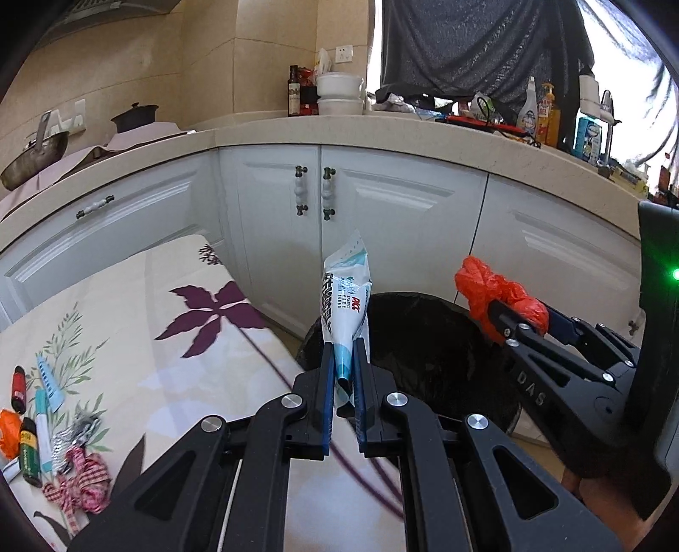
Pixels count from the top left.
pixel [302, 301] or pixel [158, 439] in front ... pixel [158, 439]
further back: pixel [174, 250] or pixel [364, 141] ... pixel [364, 141]
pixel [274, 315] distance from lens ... 36.7 inches
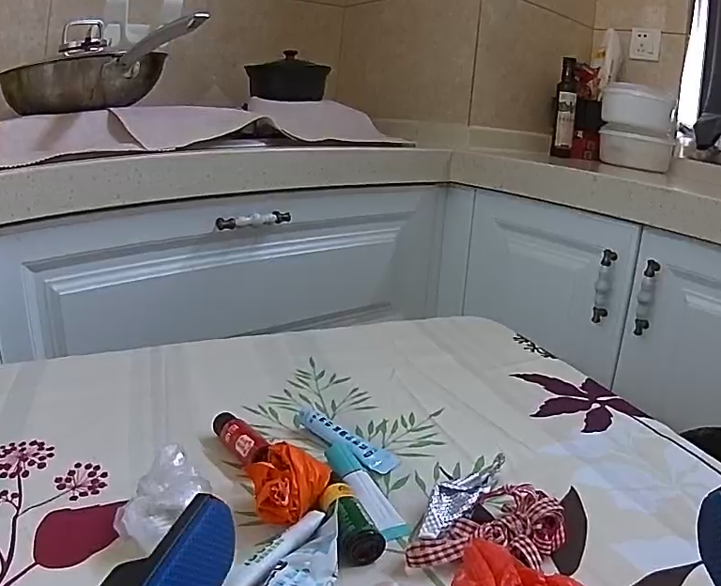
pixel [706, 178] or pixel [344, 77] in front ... pixel [706, 178]
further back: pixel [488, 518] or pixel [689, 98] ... pixel [689, 98]
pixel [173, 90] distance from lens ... 48.4 inches
